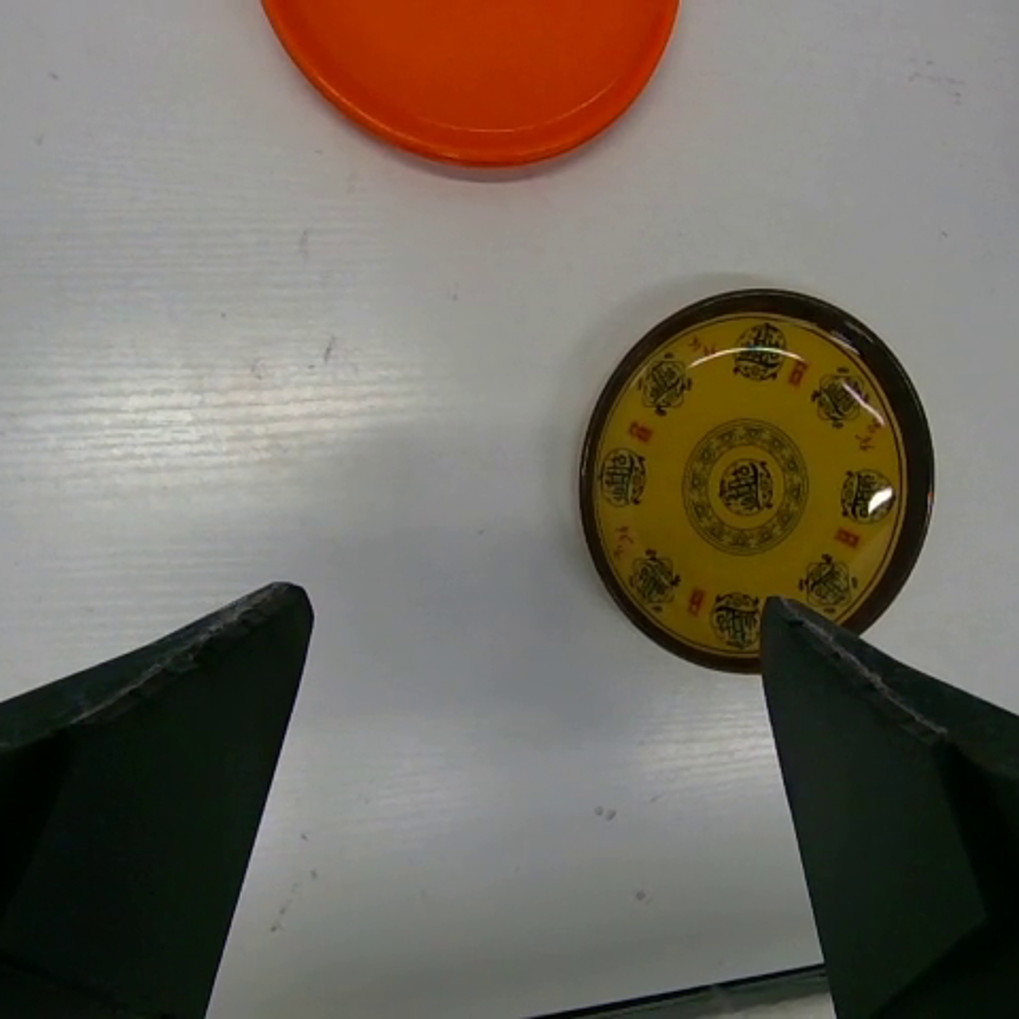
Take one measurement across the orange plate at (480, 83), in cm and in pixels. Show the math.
True size ≈ 11.8 cm
Opposite edges: (313, 82), (646, 82)
Size in the image = 646 − 313 = 333 px
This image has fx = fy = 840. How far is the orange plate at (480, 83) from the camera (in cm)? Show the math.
Depth = focal length × true size / size in the image = 840 × 11.8 / 333 = 29.8 cm
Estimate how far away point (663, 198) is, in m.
0.325
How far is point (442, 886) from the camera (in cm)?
32.7
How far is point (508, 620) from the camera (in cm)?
32.4
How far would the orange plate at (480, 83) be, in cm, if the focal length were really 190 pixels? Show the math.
Depth = focal length × true size / size in the image = 190 × 11.8 / 333 = 6.7 cm
